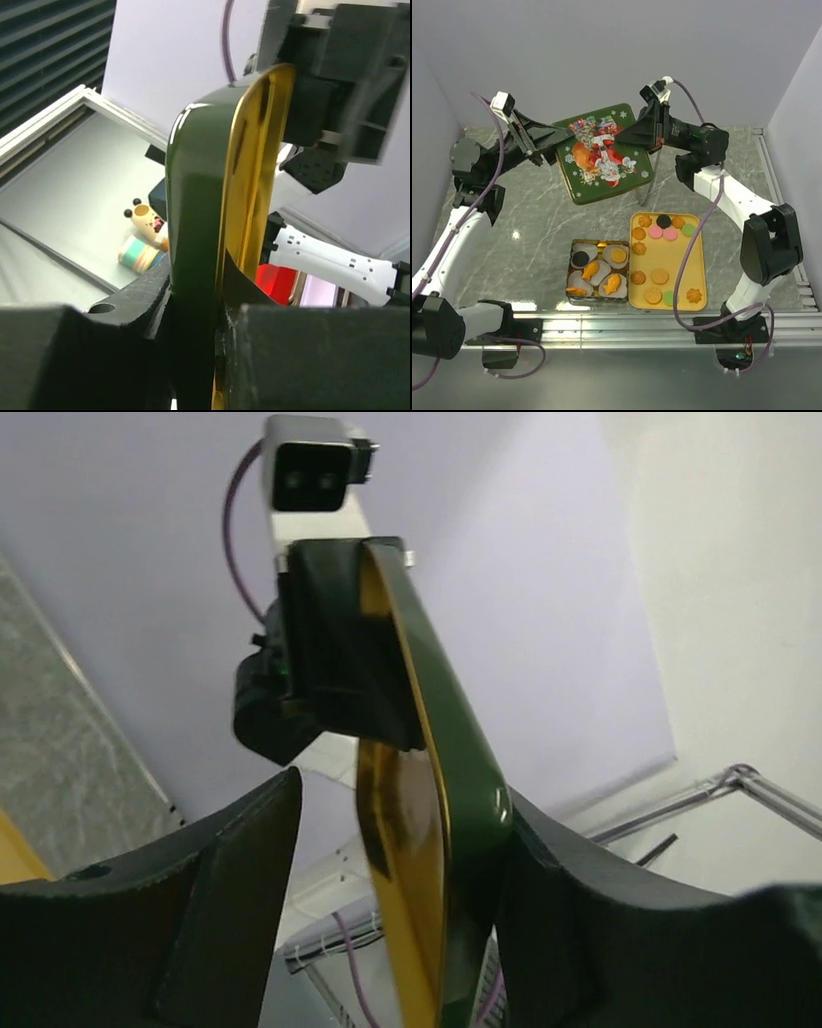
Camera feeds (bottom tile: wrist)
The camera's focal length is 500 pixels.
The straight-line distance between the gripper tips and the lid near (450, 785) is 0.036 meters.
